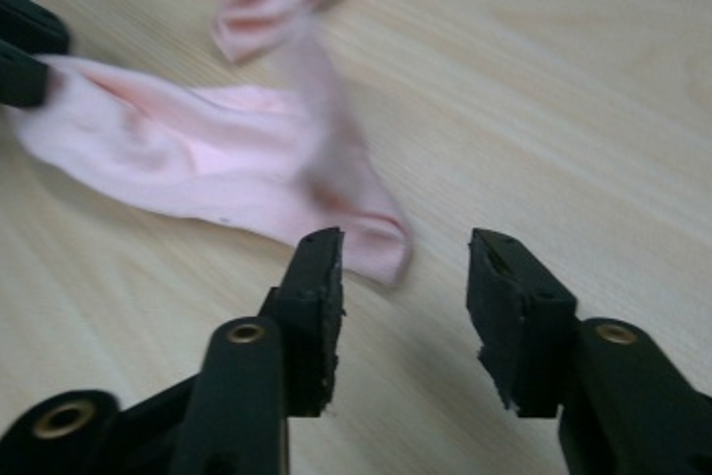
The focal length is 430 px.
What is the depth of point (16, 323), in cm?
16.2
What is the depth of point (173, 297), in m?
0.158
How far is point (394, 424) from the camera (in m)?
0.128
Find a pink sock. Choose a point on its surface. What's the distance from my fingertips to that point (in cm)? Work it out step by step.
Where the fingertips would meet: at (403, 262), depth ≈ 11.2 cm
Pink sock: at (240, 157), depth ≈ 17.9 cm
Forward = object depth - fingertip depth = 17.9 - 11.2 = 6.7 cm
Right of the fingertips ≈ -6.2 cm
Down from the fingertips ≈ -4.0 cm
Total distance = sqrt(forward^2 + right^2 + down^2) = sqrt(6.7^2 + (-6.2)^2 + (-4.0)^2) = 10.0 cm
